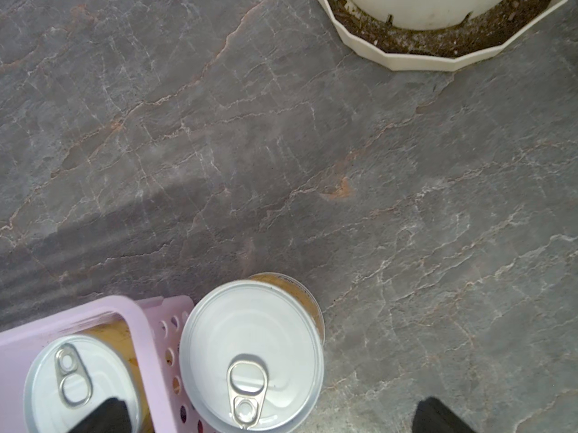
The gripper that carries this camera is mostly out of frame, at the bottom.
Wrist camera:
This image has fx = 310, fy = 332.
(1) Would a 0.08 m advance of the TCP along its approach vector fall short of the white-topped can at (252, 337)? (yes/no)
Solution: no
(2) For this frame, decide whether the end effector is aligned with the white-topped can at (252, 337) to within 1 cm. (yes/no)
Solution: no
